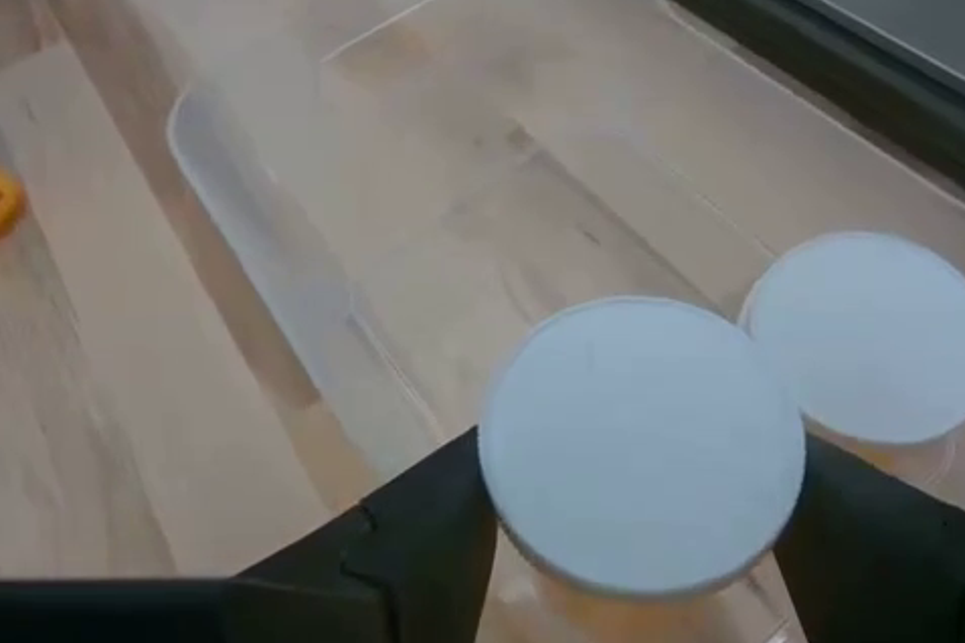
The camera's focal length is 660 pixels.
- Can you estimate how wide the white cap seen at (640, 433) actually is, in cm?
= 4.3
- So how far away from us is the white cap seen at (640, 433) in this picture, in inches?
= 3.6
